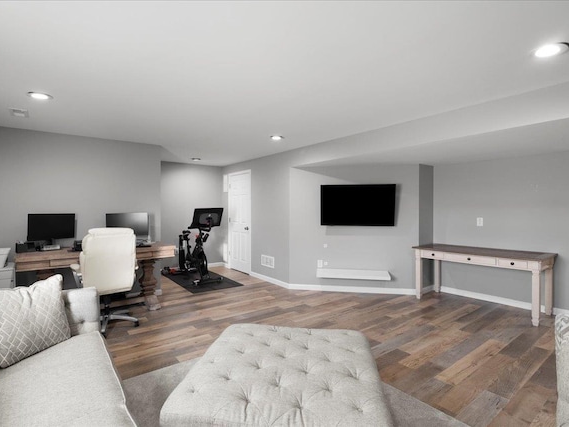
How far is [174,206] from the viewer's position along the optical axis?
668cm

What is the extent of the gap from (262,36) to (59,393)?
2.07 meters

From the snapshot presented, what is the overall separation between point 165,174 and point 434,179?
5.00 meters

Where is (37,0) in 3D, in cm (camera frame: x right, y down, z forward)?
(-118, -102, 152)

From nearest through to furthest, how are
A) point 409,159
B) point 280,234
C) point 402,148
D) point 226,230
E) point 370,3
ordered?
1. point 370,3
2. point 402,148
3. point 409,159
4. point 280,234
5. point 226,230

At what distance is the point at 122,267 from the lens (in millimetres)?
3430

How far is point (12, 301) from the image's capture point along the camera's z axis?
5.88 ft

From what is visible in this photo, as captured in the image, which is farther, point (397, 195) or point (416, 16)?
point (397, 195)

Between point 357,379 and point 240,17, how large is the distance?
1.95 meters

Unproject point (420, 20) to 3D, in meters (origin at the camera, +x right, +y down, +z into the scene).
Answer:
(0.72, -1.02, 1.75)

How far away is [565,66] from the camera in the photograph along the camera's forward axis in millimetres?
2273

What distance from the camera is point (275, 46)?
200 centimetres

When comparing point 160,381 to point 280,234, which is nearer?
point 160,381

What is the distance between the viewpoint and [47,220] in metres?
4.01

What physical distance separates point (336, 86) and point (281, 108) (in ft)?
2.27

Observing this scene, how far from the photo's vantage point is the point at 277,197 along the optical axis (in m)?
5.63

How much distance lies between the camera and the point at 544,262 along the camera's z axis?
3.79 meters

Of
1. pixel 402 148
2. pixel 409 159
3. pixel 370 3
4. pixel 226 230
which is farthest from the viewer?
pixel 226 230

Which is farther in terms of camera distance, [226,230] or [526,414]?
[226,230]

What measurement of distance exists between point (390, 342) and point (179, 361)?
6.41 feet

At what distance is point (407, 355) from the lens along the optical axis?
289cm

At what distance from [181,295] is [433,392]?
3.53m

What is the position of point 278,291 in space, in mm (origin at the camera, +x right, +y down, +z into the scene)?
(-99, 1228, 5120)
